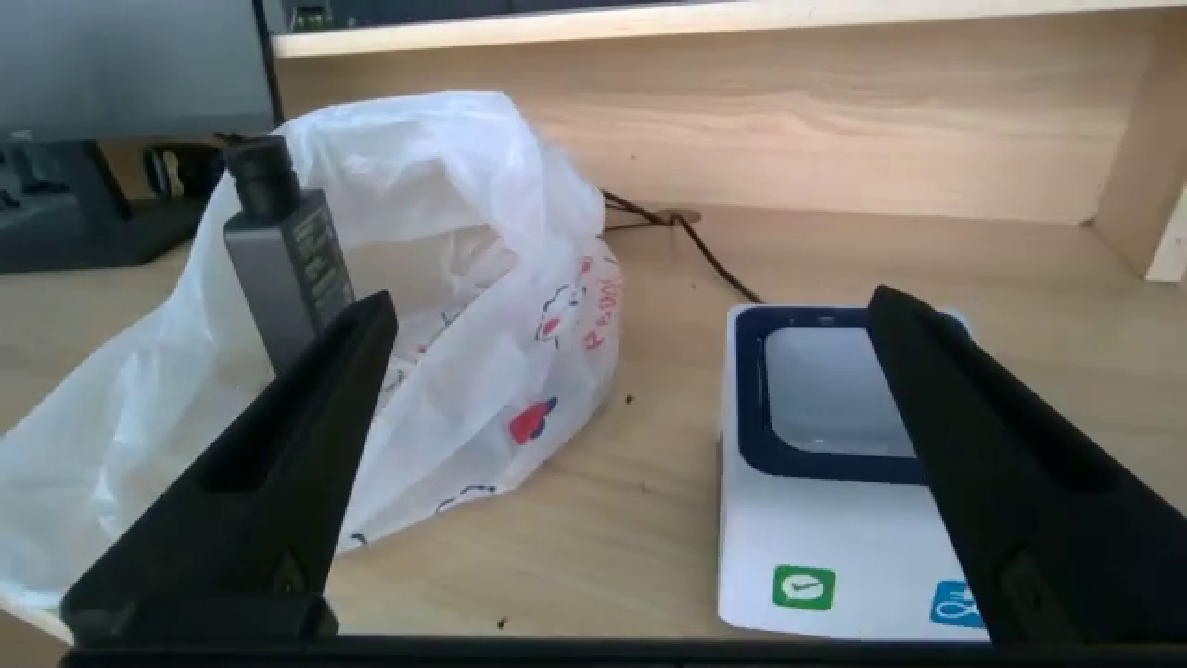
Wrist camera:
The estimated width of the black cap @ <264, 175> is 32 mm.
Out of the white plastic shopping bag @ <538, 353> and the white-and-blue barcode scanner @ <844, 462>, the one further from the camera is the white plastic shopping bag.
